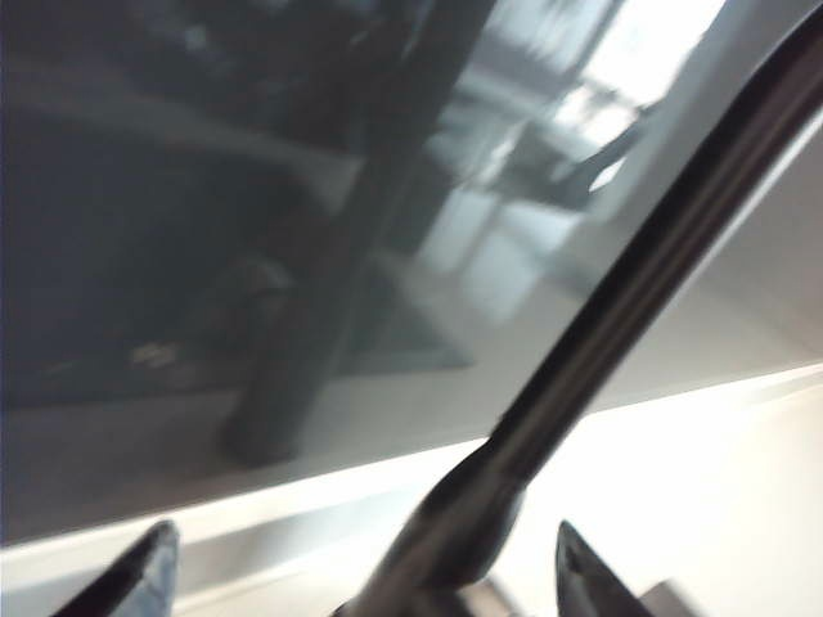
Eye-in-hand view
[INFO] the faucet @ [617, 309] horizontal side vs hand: Right.
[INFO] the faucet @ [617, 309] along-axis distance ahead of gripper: 10 cm.
